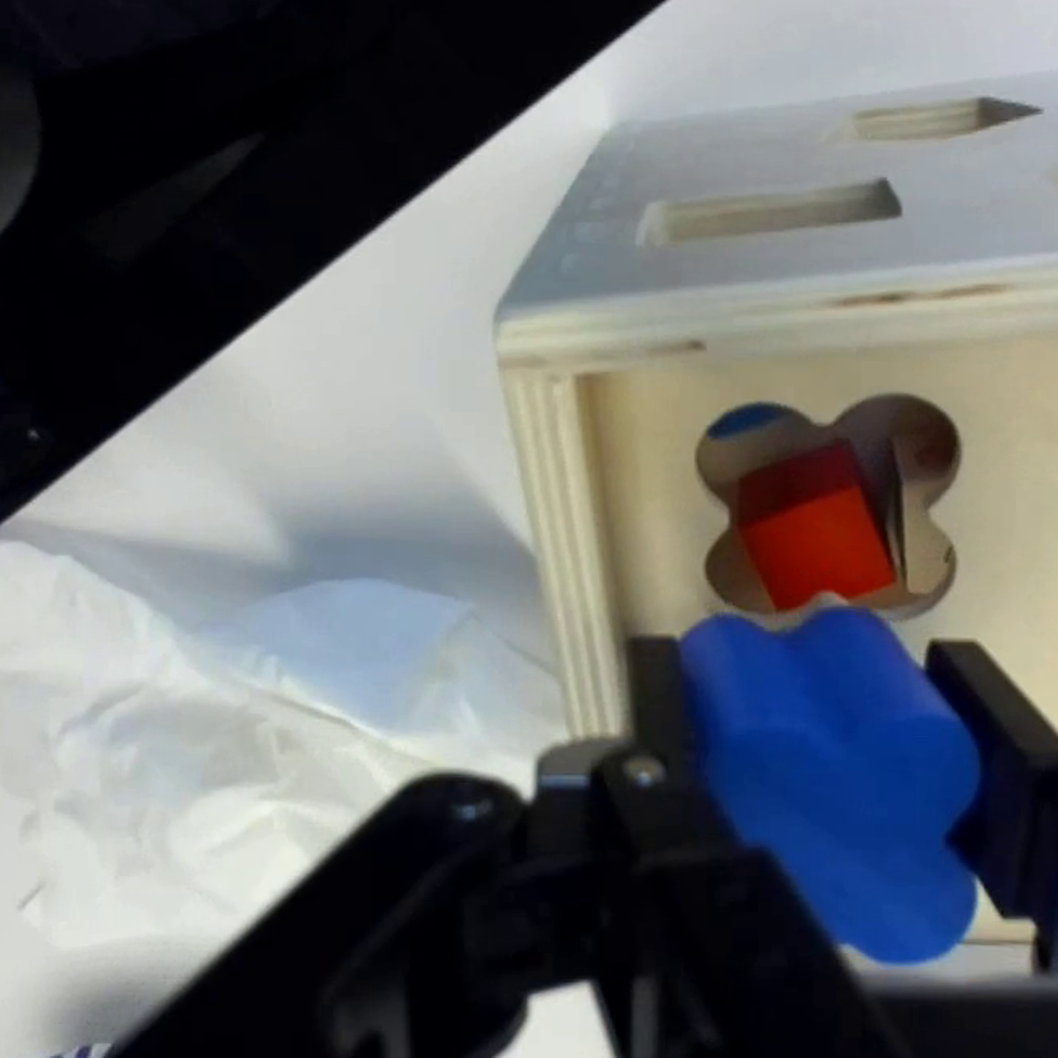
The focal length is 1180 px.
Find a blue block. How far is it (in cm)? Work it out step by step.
Position in the image: (839, 754)
Edges: (728, 618), (964, 930)
Span in pixels = sqrt((964 - 728)^2 + (930 - 618)^2) = 391 px
Real span ≈ 5.1 cm
Distance from the camera = focal length * real span / span in pixels = 1180 * 5.1 / 391 = 15.4 cm
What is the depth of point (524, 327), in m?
0.160
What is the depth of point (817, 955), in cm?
9.0
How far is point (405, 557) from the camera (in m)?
0.352
